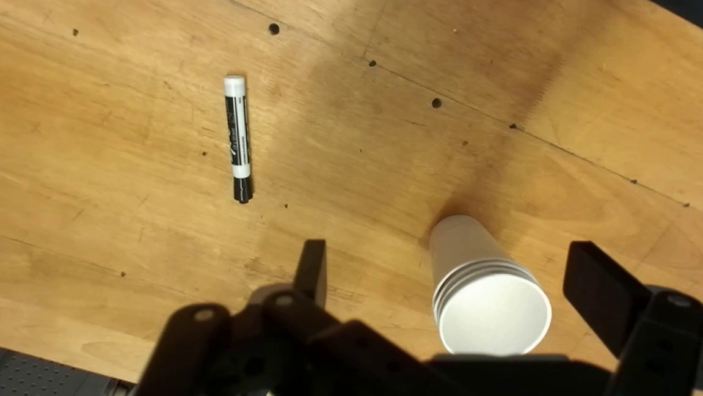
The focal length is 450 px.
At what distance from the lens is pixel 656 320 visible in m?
0.101

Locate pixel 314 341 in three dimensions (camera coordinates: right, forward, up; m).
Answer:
(-0.008, 0.093, -0.030)

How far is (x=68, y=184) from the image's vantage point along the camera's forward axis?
17.46 inches

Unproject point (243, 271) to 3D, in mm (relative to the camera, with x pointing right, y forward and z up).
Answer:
(-116, 484, -78)

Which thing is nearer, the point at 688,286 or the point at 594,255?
the point at 594,255

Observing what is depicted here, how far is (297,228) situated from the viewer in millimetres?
465

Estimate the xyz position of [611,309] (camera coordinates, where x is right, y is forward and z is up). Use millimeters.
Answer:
(76, 129, -33)

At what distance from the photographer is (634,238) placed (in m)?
0.473

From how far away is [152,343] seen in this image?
1.714 feet

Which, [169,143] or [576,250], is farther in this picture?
[169,143]

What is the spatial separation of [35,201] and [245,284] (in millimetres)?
219

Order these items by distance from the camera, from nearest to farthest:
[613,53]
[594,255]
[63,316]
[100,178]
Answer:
[594,255] < [613,53] < [100,178] < [63,316]

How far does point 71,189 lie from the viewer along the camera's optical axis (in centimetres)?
44.6

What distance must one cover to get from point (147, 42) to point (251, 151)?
0.128m

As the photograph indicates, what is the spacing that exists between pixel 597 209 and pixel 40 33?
0.545 metres

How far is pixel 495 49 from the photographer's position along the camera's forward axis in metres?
0.393

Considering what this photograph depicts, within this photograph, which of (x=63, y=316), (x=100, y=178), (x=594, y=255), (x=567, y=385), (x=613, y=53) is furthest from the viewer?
(x=63, y=316)

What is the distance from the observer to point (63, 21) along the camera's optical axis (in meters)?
0.385

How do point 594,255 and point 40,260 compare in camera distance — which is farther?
point 40,260

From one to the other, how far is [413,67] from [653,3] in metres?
0.213

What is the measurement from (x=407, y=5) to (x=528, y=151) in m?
0.180

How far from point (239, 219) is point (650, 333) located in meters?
0.407

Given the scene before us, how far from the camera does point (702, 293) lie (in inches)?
19.77
